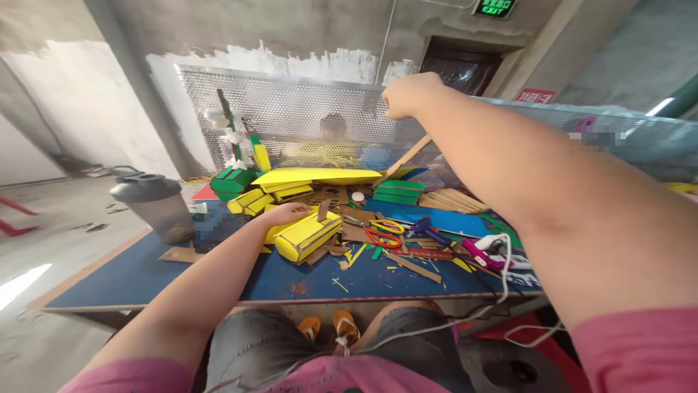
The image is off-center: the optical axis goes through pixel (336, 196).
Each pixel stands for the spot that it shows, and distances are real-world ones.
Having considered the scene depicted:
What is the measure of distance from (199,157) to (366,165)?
7.795 ft

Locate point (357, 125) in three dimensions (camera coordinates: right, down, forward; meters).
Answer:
(0.142, -0.650, 1.174)

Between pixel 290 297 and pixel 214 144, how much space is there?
0.74m

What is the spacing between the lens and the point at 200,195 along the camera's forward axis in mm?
609

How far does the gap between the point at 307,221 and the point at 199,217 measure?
339mm

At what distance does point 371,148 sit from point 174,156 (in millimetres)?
2554

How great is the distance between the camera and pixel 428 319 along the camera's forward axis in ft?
1.66

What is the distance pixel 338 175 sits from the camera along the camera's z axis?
0.56m

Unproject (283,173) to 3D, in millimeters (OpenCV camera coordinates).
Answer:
(-180, -105, 575)

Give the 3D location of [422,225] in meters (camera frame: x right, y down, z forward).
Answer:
(0.258, 0.113, 0.520)

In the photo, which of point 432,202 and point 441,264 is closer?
point 441,264

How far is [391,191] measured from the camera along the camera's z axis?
62.7 centimetres

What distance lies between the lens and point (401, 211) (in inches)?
24.07

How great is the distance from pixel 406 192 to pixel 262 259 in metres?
0.52

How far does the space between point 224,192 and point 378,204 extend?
53.6cm

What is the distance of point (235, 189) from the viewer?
0.55 metres

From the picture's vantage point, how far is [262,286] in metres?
0.33

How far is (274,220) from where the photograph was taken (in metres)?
0.42

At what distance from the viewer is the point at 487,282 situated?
38.0 cm
